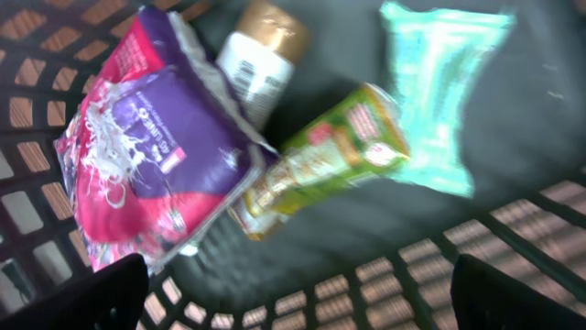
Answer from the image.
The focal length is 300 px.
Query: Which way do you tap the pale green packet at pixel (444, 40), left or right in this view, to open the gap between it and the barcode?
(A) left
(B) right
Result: B
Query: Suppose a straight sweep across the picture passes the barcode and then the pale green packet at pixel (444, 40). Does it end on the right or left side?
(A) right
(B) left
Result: A
